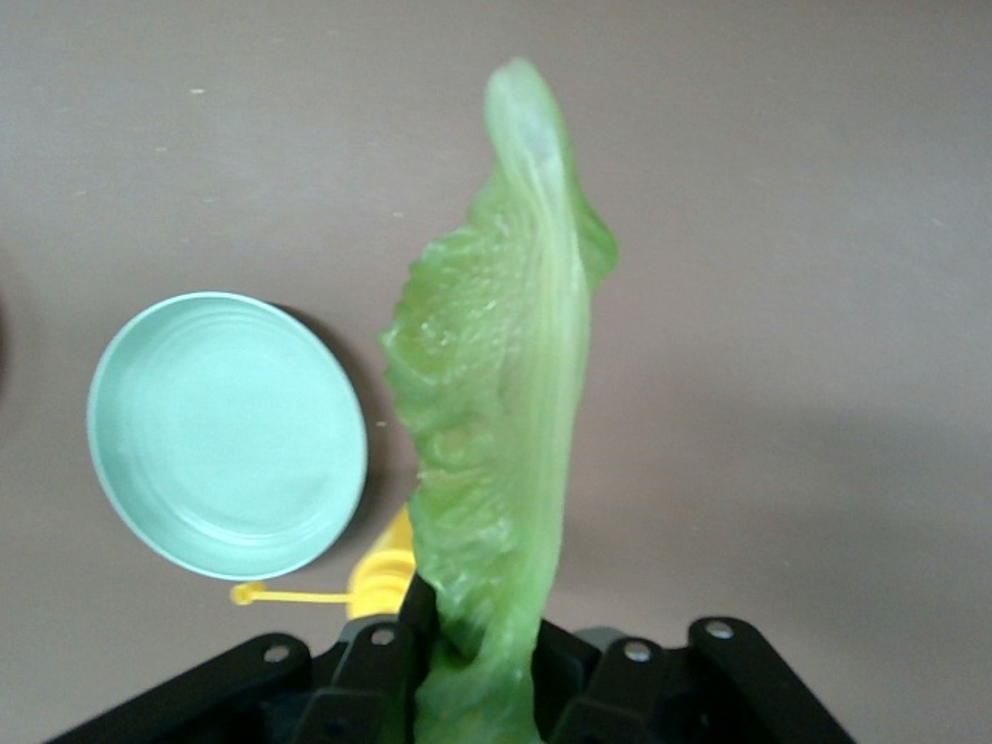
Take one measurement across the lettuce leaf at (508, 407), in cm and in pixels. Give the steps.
Actual size ≈ 3.8 cm
Edge pixels: (392, 388), (574, 418)
Size in the image = sqrt((574 - 392)^2 + (418 - 388)^2) = 184 px
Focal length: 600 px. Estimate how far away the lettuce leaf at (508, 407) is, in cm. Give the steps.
Distance from the camera = focal length * actual size / size in the image = 600 * 3.8 / 184 = 12.4 cm
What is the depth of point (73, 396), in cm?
43.8
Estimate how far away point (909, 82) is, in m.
0.33
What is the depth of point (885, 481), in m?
0.37
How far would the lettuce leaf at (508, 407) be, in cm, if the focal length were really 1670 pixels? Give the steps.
Distance from the camera = focal length * actual size / size in the image = 1670 * 3.8 / 184 = 34.5 cm
